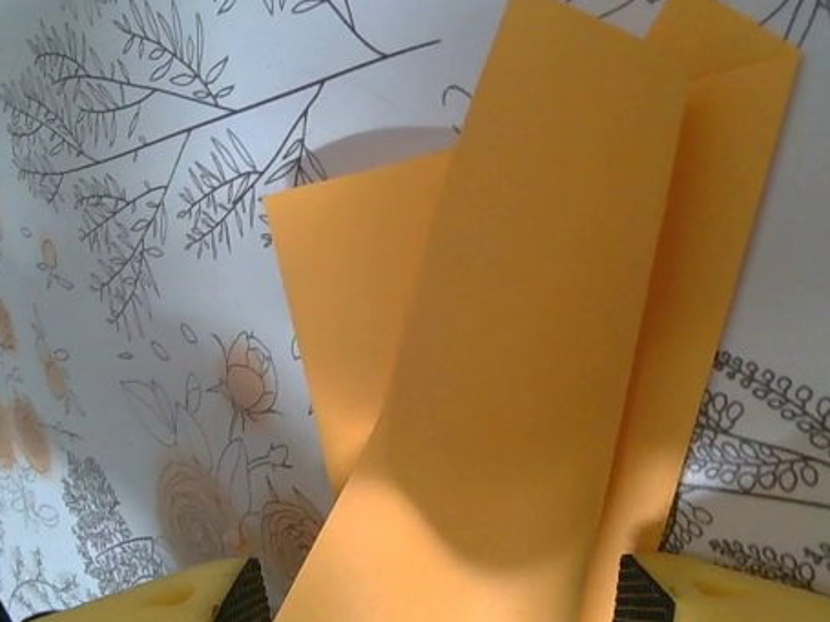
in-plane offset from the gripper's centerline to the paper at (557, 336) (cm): 1.3 to the right; 3.5 up
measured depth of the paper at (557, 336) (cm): 8.2
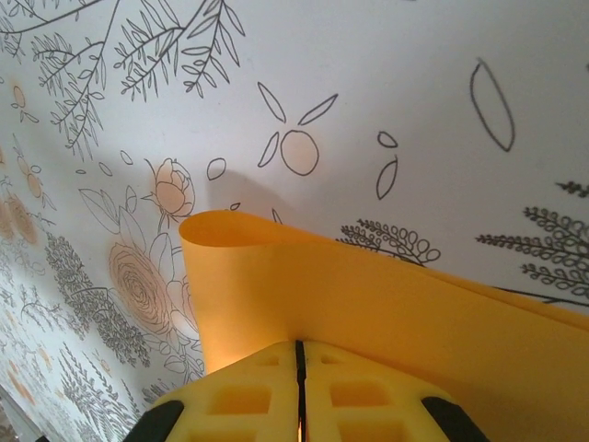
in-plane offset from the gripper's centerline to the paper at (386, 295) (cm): 1.6 to the right; 2.8 up
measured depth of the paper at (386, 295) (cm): 7.1
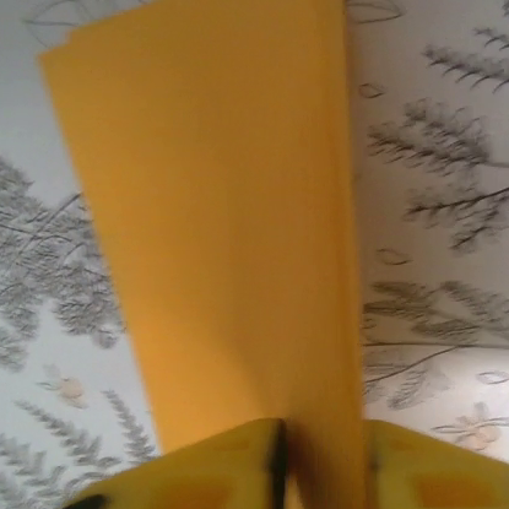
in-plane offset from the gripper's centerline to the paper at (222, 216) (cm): 2.5 to the left; 3.0 up
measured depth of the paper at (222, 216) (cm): 12.1
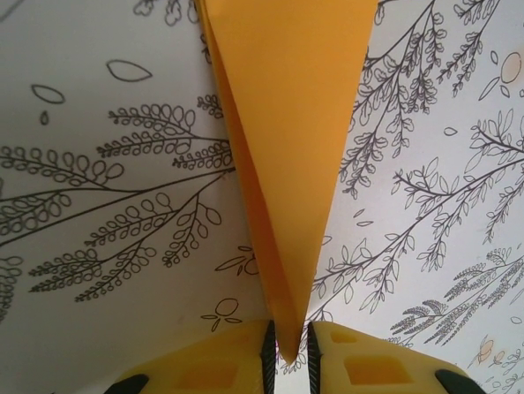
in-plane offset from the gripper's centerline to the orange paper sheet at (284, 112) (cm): 0.2 to the left; 5.9 up
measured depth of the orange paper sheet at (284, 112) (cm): 7.3
